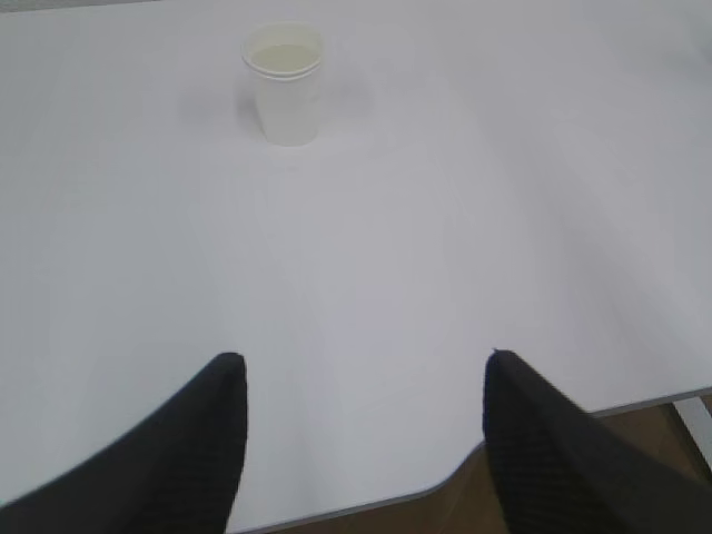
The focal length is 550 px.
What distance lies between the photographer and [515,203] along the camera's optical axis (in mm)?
473

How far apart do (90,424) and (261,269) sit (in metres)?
0.154

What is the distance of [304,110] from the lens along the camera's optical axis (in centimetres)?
48.2

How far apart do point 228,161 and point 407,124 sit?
175mm

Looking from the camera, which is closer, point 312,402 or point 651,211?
point 312,402

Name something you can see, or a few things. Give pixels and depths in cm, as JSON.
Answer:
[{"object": "paper cup", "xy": [286, 81], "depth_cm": 45.2}]

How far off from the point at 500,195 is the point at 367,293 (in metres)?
0.155

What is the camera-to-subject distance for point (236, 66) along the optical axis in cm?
57.8

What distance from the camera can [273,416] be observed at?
355 mm

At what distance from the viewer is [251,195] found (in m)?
0.470

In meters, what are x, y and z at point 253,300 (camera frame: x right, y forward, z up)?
(-0.077, 0.407, -0.039)

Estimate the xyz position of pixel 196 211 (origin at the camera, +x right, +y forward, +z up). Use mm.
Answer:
(-133, 457, 31)

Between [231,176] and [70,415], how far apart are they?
8.92 inches

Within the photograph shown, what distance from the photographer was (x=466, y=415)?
0.359 meters

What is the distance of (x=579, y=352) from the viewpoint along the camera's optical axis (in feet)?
1.275

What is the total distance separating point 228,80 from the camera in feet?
1.849

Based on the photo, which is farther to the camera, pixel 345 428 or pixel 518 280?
pixel 518 280

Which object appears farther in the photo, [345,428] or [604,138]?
[604,138]
